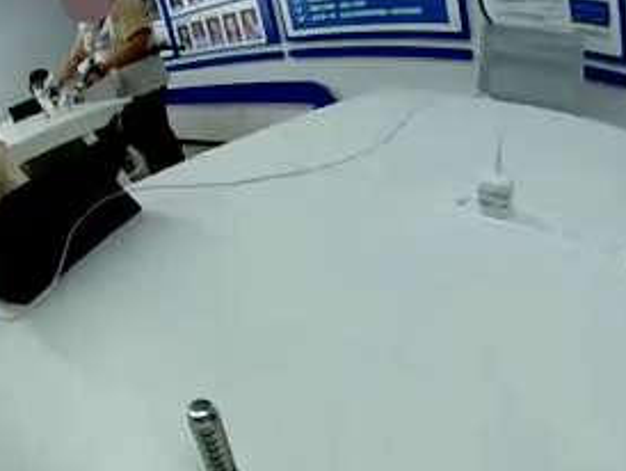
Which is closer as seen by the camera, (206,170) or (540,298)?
(540,298)

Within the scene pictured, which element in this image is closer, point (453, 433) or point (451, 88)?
point (453, 433)

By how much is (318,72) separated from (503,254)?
8.408 ft

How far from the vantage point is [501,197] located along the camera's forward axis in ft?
1.508

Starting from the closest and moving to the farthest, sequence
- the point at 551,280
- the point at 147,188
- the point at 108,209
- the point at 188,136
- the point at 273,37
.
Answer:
the point at 551,280, the point at 108,209, the point at 147,188, the point at 273,37, the point at 188,136

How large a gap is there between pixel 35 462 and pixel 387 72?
252.7 cm

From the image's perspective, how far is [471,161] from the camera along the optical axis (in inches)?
25.31

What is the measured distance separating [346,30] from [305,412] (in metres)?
2.573

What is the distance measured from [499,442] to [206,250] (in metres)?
0.340

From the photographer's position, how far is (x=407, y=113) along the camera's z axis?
93.2 cm

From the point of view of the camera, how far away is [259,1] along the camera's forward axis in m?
2.767

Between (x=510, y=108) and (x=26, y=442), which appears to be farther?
(x=510, y=108)

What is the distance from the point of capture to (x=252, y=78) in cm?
315.3

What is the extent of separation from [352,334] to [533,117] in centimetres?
75.1

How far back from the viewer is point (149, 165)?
2502 mm

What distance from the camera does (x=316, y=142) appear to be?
78.2cm

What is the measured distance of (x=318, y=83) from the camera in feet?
9.257

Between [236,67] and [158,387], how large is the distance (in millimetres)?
3188

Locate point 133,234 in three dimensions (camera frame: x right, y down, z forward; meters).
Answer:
(-0.214, -0.006, 0.554)

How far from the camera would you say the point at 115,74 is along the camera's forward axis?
2175mm

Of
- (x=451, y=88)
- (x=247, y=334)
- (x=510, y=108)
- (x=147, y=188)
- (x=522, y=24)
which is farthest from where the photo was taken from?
(x=451, y=88)

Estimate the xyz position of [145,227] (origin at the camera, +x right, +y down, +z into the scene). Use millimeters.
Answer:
(-203, -14, 564)

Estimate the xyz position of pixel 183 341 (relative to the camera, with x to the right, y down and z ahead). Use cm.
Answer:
(-9.7, 8.0, 34.7)
